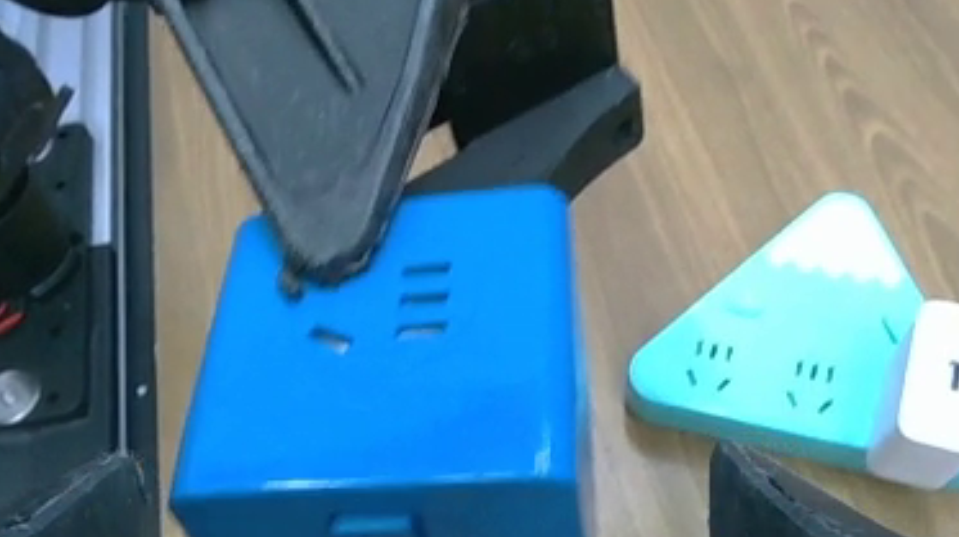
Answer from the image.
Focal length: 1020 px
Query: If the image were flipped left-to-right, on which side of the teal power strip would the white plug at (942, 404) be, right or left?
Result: left
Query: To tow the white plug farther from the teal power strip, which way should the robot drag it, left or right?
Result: right
